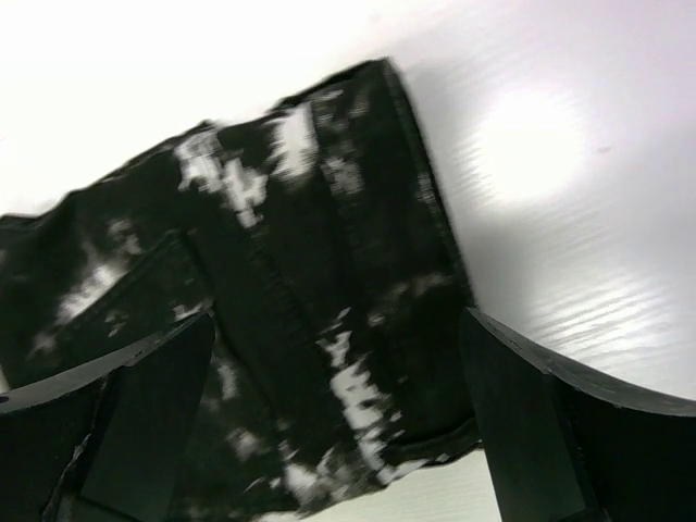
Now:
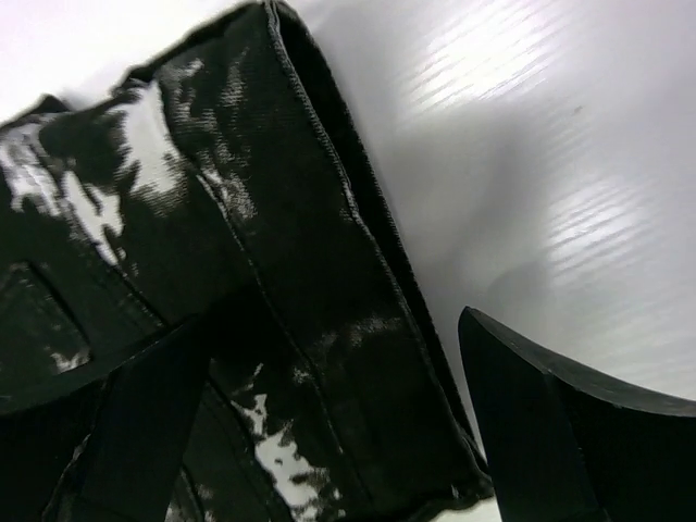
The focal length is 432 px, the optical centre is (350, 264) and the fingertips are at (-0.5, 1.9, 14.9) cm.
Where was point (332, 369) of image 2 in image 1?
[401, 312]
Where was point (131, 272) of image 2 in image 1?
[263, 232]
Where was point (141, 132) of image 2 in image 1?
[289, 134]
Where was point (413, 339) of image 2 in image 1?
[462, 293]
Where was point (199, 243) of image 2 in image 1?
[312, 213]
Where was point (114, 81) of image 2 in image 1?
[269, 106]
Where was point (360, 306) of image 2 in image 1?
[425, 265]
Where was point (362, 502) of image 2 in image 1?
[415, 422]
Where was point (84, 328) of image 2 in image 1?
[212, 280]
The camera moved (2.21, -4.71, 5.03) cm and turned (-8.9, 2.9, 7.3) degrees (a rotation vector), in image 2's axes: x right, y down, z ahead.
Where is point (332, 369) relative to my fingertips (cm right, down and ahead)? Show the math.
Same point in image 1: (401, 312)
Lens distortion: small
Without the rotation = (401, 312) rotated by (8.9, -2.9, -7.3) degrees = (380, 239)
Parallax in y = 239 − 369 = -130 px
Pixels from centre = 239 − 264 = -25 px
Depth = (focal length × move down − pixels from centre × move ahead) / parallax = (432 × (-4.71) − (-25) × 5.03) / (-130) = (-2034.72 − (-125.75)) / (-130) = -1908.97 / (-130) = 14.7 cm
Right of the camera = (x − centre x) × depth / focal length = (332 − 350) × 14.7 / 432 = -0.6 cm
Down from the camera = (y − centre y) × depth / focal length = (369 − 264) × 14.7 / 432 = 3.6 cm
Offset = (right, down, depth) − fingertips = (-0.6, 3.6, 14.7) − (-0.5, 1.9, 14.9) = (-0.1, 1.7, -0.2) cm
Between the fingers? yes
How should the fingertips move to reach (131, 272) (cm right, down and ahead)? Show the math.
Same point in image 1: (263, 232)
Lens distortion: small
Without the rotation = (263, 232) rotated by (8.9, -2.9, -7.3) degrees = (230, 176)
Parallax in x = 230 − 131 = 99 px
Pixels from centre = 230 − 350 = -120 px
Depth = (focal length × move right − pixels from centre × move ahead) / parallax = (432 × 2.21 − (-120) × 5.03) / 99 = (954.72 − (-603.6)) / 99 = 1558.32 / 99 = 15.7 cm
Right of the camera = (x − centre x) × depth / focal length = (131 − 350) × 15.7 / 432 = -8.0 cm
Down from the camera = (y − centre y) × depth / focal length = (272 − 264) × 15.7 / 432 = 0.3 cm
Offset = (right, down, depth) − fingertips = (-8.0, 0.3, 15.7) − (-0.5, 1.9, 14.9) = (-7.5, -1.6, 0.8) cm
Between the fingers? no
